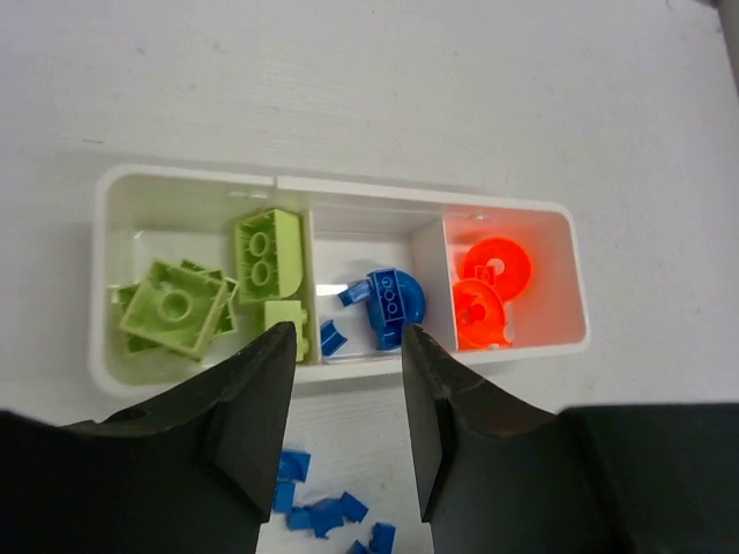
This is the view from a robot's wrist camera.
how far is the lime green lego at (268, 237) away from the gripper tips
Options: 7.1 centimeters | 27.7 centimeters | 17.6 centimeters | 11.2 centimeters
11.2 centimeters

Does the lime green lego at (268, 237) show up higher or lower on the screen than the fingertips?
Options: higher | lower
higher

